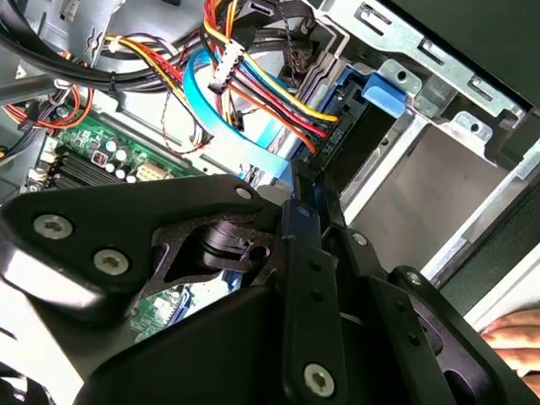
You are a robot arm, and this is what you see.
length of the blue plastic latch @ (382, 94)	1.7 cm
